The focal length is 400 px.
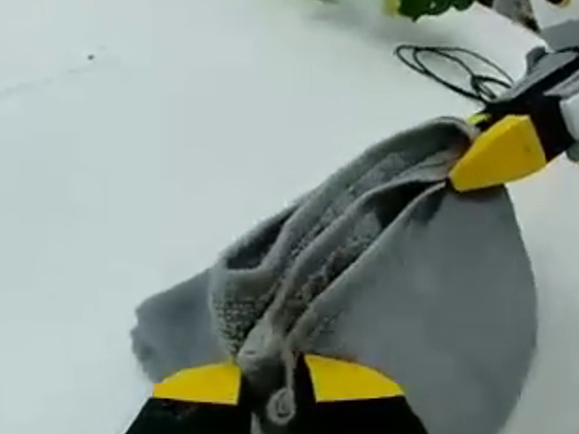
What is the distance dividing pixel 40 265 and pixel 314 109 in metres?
0.311

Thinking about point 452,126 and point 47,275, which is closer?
point 452,126

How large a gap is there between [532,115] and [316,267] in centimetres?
12.4

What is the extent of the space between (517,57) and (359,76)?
0.709 m

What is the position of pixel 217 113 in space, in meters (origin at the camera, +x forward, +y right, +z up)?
(0.371, -0.070, 0.099)

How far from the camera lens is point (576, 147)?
0.538ft

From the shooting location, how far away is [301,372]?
109mm

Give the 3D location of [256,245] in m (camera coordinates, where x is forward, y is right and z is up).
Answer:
(0.145, -0.012, -0.010)

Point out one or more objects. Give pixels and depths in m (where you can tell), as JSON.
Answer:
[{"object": "grey towel", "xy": [408, 286], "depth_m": 0.148}, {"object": "black cable", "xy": [465, 70]}]

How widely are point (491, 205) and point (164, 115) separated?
0.288 metres

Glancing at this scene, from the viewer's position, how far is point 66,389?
17.2 centimetres

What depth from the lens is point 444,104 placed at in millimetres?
515

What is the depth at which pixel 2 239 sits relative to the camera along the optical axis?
0.716 ft

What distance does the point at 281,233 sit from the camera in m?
0.148

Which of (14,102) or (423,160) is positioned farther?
(14,102)

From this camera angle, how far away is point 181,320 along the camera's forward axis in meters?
0.201

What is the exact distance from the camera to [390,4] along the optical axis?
0.616 meters
